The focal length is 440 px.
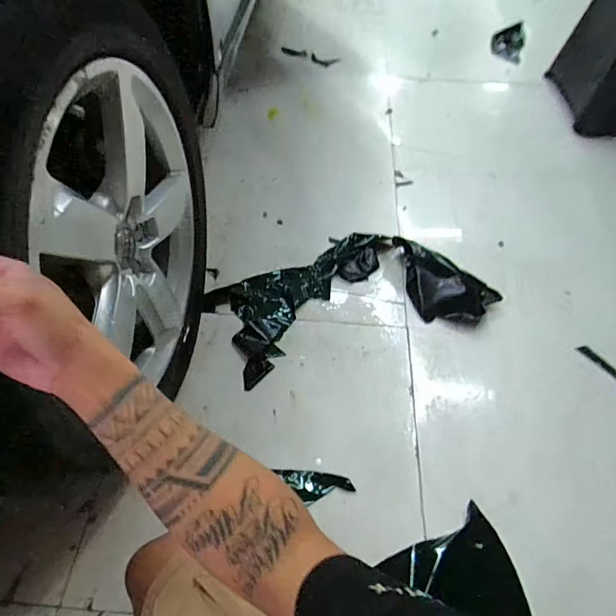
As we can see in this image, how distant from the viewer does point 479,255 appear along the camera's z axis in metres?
1.238

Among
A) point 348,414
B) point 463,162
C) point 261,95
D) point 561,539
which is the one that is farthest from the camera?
point 261,95

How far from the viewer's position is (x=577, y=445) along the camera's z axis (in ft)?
3.496

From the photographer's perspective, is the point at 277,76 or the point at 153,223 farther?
the point at 277,76

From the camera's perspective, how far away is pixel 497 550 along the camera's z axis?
73.8cm

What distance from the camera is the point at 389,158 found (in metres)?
1.413

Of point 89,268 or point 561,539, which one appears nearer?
point 89,268

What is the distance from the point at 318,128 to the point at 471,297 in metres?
0.878

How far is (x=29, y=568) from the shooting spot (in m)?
0.698

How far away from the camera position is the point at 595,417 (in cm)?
102.5

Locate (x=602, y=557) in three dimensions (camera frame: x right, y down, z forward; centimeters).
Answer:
(72.0, 61.2, 107.2)

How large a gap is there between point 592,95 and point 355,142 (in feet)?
2.434

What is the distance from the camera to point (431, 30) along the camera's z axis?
6.372ft

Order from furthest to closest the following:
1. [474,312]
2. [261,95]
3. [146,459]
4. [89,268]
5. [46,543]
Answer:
1. [261,95]
2. [474,312]
3. [46,543]
4. [89,268]
5. [146,459]

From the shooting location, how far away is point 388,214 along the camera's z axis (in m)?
1.264

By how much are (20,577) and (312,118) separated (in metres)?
1.527

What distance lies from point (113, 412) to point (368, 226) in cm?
103.0

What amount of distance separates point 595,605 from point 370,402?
34.90 inches

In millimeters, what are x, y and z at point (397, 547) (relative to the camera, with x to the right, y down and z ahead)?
(158, 421, 761)

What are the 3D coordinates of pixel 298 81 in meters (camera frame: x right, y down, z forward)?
(-0.038, -0.894, 1.740)

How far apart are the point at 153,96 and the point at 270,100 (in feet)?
3.558

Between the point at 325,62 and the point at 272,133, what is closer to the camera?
the point at 272,133

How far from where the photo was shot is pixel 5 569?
2.265 feet
